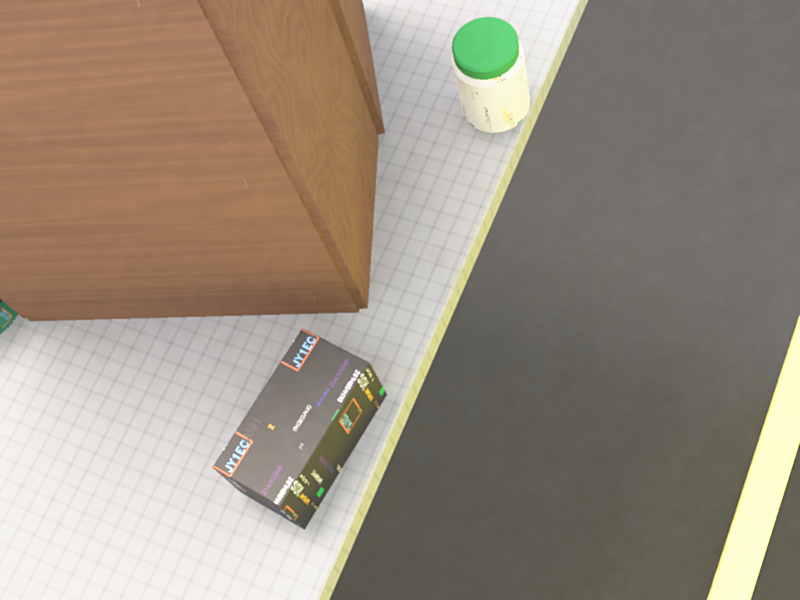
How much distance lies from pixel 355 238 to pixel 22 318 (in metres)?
0.323

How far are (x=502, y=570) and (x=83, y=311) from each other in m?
0.988

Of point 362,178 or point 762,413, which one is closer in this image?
point 362,178

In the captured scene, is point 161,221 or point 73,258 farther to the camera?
point 73,258

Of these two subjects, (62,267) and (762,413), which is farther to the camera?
(762,413)

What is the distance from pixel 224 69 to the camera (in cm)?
67.7

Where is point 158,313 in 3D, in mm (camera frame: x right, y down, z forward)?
(-209, 12, 1016)

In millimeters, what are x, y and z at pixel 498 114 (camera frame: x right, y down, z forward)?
(85, -159, 1010)

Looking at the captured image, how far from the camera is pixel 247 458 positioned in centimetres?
87.7

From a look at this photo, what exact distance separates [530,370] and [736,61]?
2.262 feet

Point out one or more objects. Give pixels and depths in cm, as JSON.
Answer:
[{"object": "box", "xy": [302, 428], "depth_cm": 87.9}]

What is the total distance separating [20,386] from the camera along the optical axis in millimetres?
1021

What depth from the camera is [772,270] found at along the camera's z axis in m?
1.932

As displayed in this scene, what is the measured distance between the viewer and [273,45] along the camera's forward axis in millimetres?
735

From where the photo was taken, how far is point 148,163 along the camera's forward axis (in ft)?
2.560

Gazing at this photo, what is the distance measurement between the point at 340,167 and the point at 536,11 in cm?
29.9

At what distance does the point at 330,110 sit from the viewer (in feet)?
2.887

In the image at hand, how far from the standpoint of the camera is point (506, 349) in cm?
195.8
